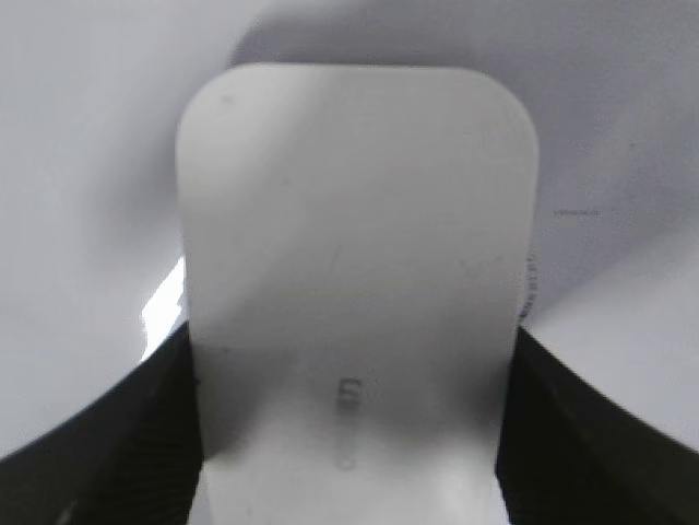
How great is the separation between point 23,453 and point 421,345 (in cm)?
6.5

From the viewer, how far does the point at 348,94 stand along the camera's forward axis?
0.301 feet

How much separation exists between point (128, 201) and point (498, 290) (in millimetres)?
94

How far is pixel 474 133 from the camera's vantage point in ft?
0.303

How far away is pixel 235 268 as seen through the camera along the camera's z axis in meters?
0.100

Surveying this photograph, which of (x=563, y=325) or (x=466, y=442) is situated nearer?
(x=466, y=442)

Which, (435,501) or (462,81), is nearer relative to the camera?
(462,81)

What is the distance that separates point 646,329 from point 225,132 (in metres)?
0.124

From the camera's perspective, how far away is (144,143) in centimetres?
13.0

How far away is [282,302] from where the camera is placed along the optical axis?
0.101 meters

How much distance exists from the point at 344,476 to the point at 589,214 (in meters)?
0.085

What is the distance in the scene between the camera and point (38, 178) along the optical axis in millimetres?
135

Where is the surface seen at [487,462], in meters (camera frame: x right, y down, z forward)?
(0.028, 0.045, 0.111)

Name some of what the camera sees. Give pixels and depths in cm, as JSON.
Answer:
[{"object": "eraser", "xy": [356, 219], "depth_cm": 9.7}]

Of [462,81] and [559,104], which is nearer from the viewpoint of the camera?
[462,81]

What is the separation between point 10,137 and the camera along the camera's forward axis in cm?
13.1

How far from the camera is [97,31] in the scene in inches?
4.70

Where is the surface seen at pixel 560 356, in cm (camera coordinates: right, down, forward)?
(5.9, 3.2, 15.3)
